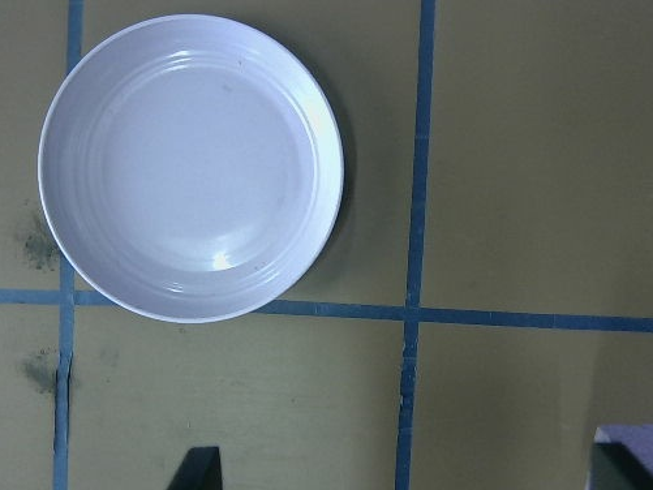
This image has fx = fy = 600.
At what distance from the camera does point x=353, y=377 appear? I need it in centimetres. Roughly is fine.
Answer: 41 cm
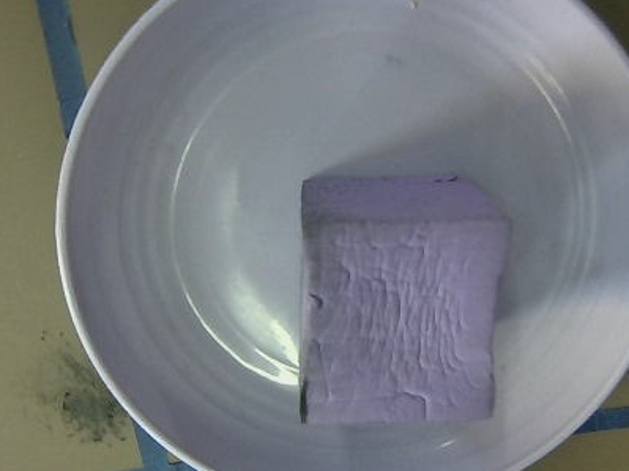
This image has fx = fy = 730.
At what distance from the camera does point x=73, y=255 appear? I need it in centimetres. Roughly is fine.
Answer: 24 cm
